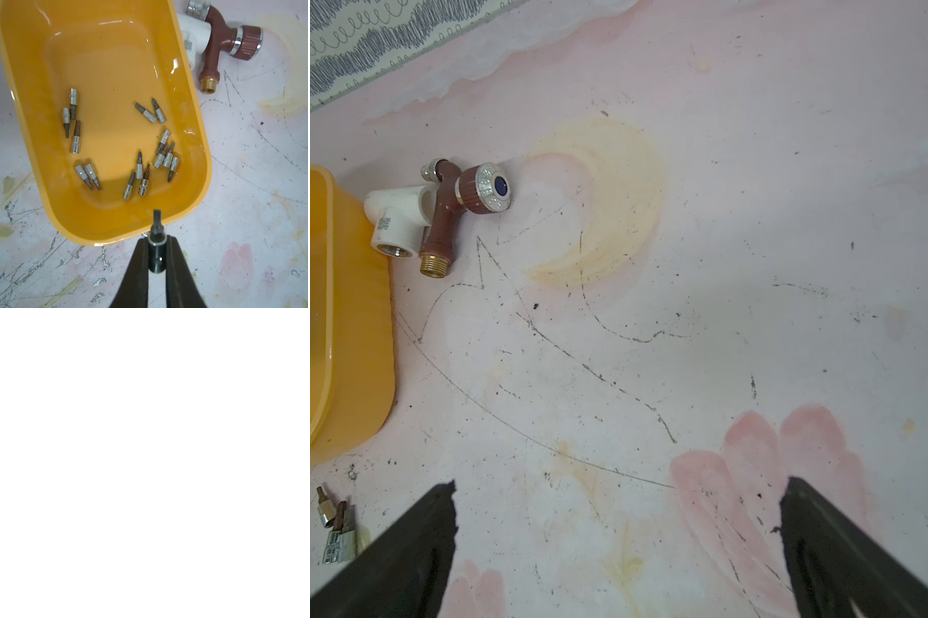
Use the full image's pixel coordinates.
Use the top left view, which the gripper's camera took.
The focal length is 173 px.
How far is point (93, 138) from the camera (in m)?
0.220
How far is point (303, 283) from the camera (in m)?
0.274
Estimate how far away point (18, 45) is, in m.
0.166
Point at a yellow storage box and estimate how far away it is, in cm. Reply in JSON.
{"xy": [99, 67], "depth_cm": 22.1}
